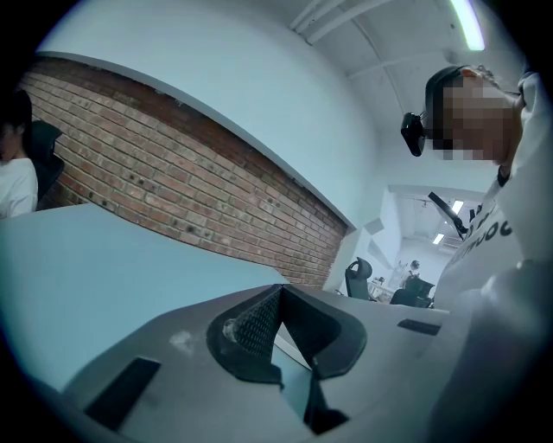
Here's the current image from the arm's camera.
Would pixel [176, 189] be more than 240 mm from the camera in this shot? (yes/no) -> Yes.
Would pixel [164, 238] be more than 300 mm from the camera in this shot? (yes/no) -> Yes.
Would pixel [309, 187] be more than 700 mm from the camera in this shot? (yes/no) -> Yes.
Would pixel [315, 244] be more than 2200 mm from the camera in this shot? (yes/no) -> No.
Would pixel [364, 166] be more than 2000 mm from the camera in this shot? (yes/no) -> No.
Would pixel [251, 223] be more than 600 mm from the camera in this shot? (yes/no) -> Yes.
